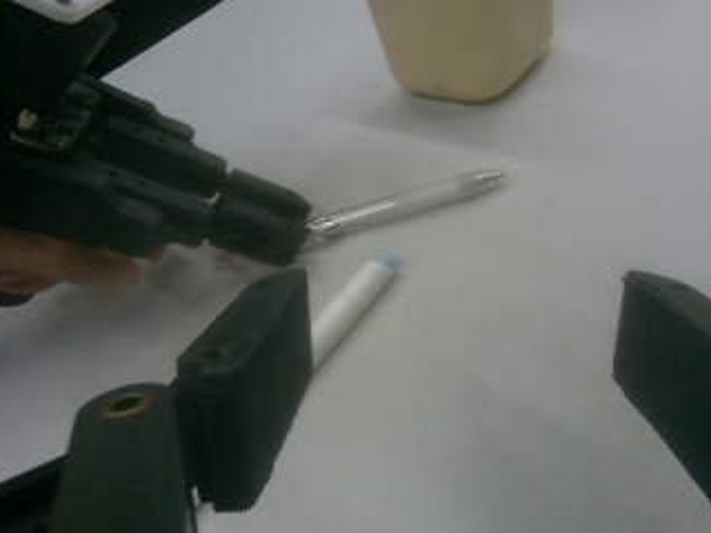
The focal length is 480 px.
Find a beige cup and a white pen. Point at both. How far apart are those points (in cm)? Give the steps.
Beige cup: at (463, 45), depth: about 24.9 cm
White pen: at (469, 183), depth: about 23.4 cm
Gap in the image plane: about 7.4 cm
Depth gap = 24.9 - 23.4 = 1.5 cm
Distance = sqrt(gap in the image plane^2 + depth gap^2) = sqrt(7.4^2 + 1.5^2) = 7.6 cm
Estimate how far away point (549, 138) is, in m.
0.246
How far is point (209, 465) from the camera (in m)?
0.068
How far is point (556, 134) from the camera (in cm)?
24.7
